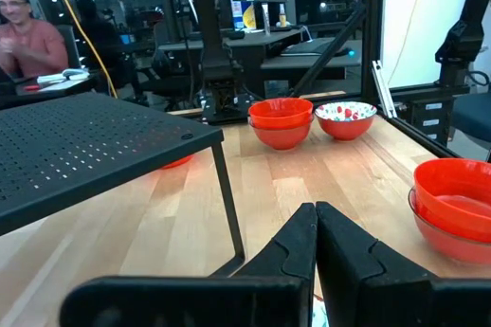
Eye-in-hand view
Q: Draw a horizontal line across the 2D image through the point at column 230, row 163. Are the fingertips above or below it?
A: Below
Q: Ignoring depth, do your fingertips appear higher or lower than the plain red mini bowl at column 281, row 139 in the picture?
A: Lower
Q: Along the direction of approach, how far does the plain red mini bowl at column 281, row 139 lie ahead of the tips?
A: 432 mm
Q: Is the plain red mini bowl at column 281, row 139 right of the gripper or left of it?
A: Left
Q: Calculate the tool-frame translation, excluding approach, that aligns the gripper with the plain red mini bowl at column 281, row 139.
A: Left 22 mm, then down 91 mm
